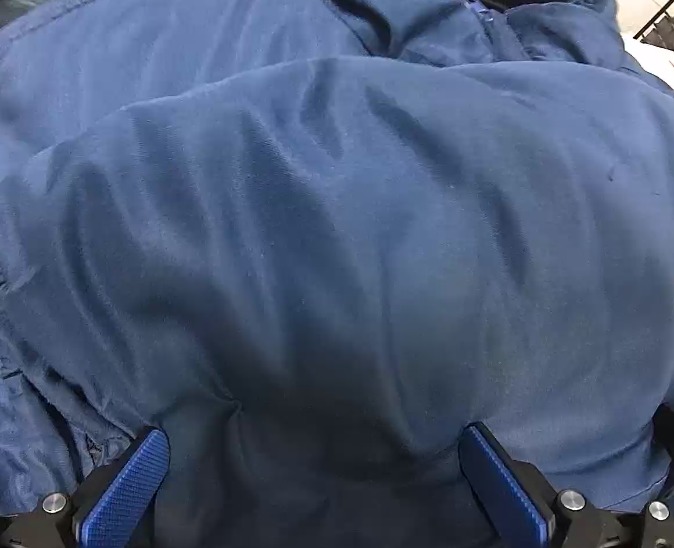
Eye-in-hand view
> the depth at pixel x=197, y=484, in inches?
Pixel x=197, y=484 sits about 3.7 inches away.
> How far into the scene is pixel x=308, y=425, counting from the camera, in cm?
It's 10.2 centimeters away.
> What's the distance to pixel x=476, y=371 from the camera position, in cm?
9.8 centimeters.
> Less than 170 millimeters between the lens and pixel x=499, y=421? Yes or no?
yes
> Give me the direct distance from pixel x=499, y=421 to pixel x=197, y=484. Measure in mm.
approx 103 millimeters
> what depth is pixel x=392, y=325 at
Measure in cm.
The depth is 9.6 centimeters.
